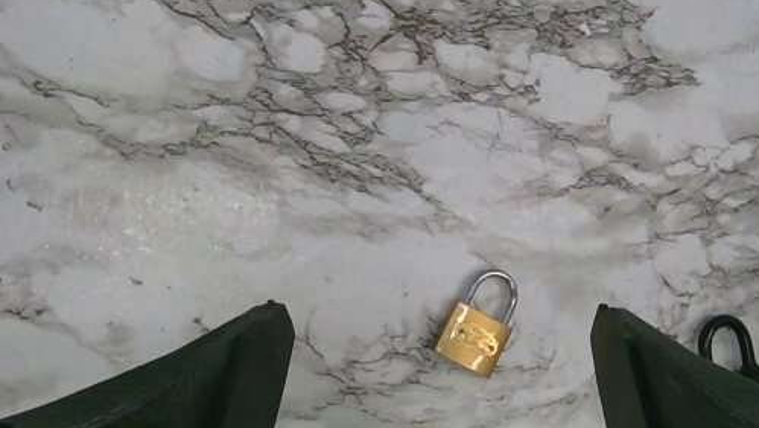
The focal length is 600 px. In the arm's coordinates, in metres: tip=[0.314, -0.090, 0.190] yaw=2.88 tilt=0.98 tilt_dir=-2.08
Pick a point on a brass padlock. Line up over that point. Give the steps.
Brass padlock: at (473, 337)
Spot straight below the gripper: (338, 300)
Error right in the image ≈ 0.073 m
Error up in the image ≈ -0.020 m
Image right, in the arm's axes = (cos(yaw), sin(yaw)) = (cos(2.88), sin(2.88)) = (-0.966, 0.259)
Image up, in the arm's axes = (-sin(yaw), cos(yaw)) = (-0.259, -0.966)
Move = error right × image right + error up × image up = 0.073 × (-0.966, 0.259) + (-0.020) × (-0.259, -0.966) = (-0.065, 0.038) m
Goal = tip + move = (0.314, -0.090) + (-0.065, 0.038) = (0.249, -0.052) m
Length of the move = √((-0.065)² + 0.038²) = 0.075 m
Already lined up (within 0.02 m)? 0.075 ≥ 0.02, so no
